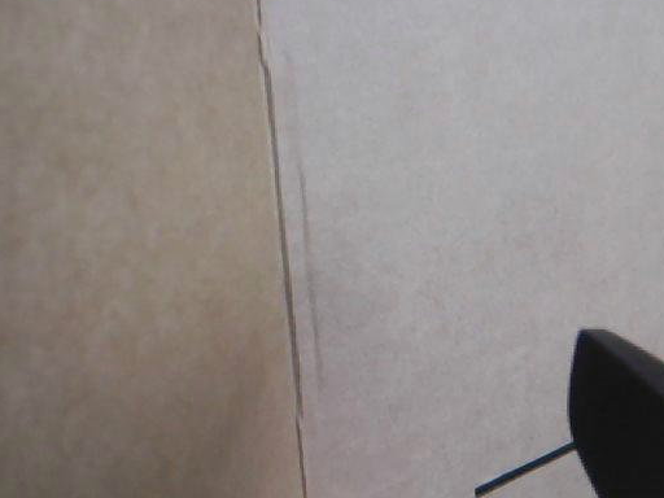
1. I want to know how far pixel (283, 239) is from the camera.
0.162m
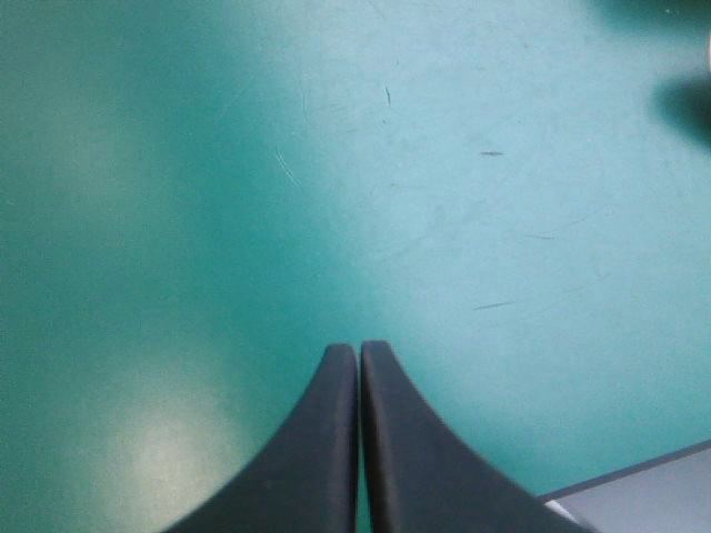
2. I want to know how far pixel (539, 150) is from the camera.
0.222m
